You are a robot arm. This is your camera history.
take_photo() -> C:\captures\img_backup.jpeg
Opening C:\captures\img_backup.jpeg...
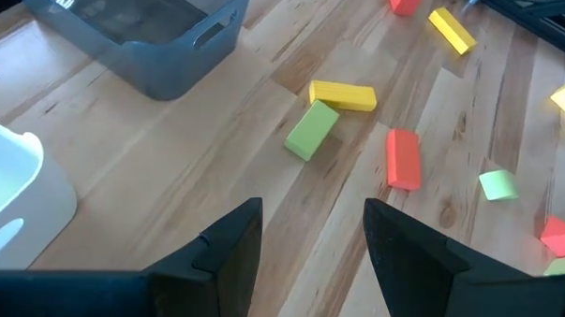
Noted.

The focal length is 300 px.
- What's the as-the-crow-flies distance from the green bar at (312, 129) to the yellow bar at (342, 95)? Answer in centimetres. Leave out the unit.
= 5.8
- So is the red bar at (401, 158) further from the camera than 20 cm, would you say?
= Yes
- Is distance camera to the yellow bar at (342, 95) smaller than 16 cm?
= No
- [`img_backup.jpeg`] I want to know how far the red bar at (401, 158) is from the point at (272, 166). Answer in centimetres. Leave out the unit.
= 13.2
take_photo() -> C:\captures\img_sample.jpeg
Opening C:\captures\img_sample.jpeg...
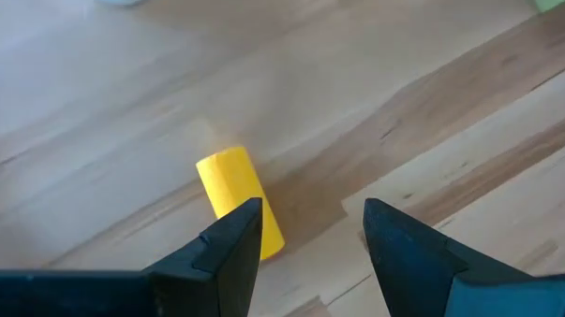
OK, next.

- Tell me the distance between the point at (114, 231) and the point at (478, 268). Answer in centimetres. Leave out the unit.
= 18.4
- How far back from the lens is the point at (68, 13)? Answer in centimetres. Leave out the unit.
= 18.2
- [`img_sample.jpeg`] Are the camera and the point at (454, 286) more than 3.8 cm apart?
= Yes
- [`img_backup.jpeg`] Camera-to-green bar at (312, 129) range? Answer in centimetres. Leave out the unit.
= 29.6
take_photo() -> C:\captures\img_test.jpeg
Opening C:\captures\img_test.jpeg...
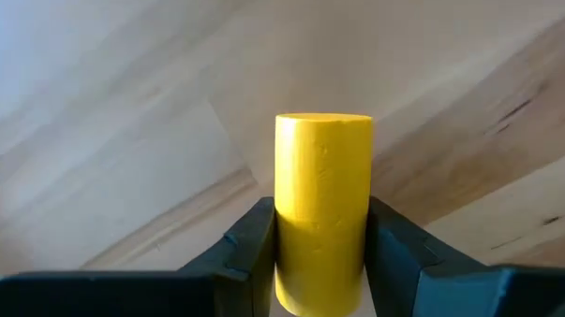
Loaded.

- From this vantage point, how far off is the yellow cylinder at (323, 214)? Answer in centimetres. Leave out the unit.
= 8.2
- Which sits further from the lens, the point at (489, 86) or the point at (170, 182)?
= point at (170, 182)
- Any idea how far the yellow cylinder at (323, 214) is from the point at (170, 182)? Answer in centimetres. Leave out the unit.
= 7.4
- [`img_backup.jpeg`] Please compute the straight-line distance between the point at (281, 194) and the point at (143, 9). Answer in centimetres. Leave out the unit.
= 24.7
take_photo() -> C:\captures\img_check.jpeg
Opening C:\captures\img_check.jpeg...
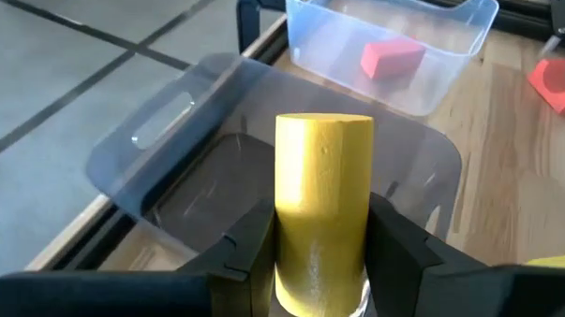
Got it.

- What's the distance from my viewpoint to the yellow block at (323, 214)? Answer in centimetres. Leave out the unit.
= 8.3
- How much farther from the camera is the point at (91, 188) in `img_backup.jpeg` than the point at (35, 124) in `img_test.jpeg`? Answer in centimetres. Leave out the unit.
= 10.5
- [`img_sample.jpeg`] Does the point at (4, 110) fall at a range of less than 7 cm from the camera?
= No
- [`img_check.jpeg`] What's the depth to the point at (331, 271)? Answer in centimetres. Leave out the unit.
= 8.7
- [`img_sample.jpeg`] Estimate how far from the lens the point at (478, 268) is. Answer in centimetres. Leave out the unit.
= 6.0
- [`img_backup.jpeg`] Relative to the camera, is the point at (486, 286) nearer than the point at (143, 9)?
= Yes
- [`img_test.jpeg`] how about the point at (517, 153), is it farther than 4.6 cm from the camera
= Yes
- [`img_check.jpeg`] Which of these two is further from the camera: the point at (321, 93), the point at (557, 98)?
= point at (557, 98)
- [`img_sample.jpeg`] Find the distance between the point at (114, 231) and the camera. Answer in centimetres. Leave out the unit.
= 17.9
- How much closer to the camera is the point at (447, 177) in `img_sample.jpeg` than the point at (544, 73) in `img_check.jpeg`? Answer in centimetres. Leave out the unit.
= 13.9
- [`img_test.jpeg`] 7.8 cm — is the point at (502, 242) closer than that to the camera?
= No
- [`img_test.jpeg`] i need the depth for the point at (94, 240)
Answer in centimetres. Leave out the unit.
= 13.9
